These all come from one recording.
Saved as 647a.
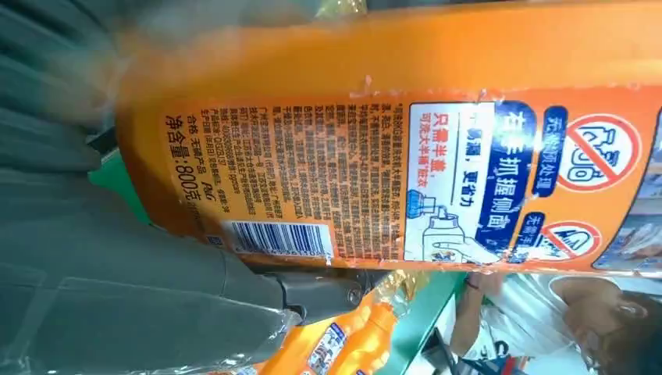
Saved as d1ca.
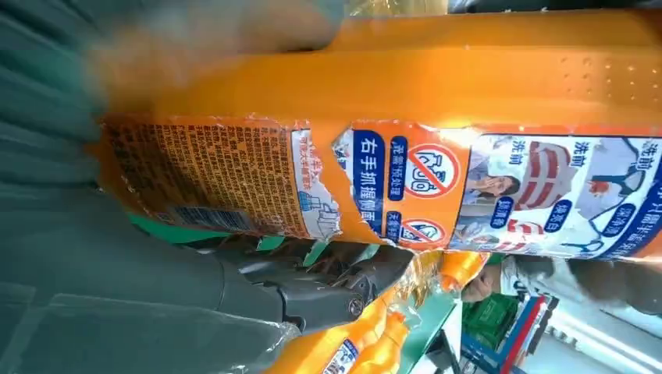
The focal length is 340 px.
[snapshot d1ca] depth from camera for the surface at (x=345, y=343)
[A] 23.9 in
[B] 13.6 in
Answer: B
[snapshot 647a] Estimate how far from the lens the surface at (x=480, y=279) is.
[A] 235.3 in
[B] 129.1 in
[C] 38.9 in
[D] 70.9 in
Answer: C
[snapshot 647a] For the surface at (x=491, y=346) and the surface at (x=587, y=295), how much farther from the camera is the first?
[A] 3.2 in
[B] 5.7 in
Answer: B
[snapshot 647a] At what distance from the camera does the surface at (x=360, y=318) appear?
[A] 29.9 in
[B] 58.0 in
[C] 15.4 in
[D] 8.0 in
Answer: C
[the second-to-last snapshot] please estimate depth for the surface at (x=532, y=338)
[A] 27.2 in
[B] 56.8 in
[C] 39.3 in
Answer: C
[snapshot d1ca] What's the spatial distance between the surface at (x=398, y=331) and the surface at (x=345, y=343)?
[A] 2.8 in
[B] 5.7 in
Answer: B
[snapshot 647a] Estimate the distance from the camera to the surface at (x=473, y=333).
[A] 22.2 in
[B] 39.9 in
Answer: B
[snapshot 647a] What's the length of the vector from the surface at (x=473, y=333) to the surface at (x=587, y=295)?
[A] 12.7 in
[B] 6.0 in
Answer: A
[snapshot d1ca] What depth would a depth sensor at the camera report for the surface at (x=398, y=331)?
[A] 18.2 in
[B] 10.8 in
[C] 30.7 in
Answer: A
